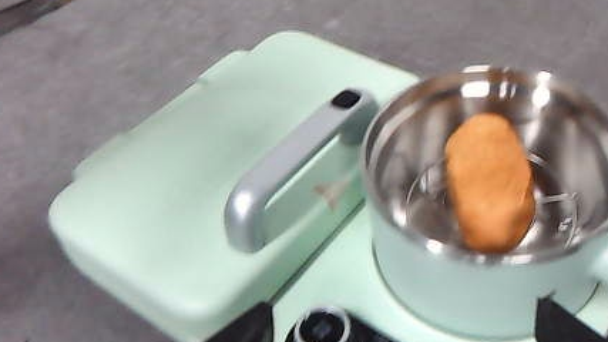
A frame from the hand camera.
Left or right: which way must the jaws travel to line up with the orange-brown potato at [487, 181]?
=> Right
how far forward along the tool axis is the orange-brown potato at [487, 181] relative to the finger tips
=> Roughly 23.1cm
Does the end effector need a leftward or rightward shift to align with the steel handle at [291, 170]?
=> Left
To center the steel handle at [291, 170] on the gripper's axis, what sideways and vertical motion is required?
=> Left by 6.8cm and down by 7.2cm
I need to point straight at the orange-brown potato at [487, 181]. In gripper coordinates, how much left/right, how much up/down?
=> Right by 4.8cm and down by 6.7cm
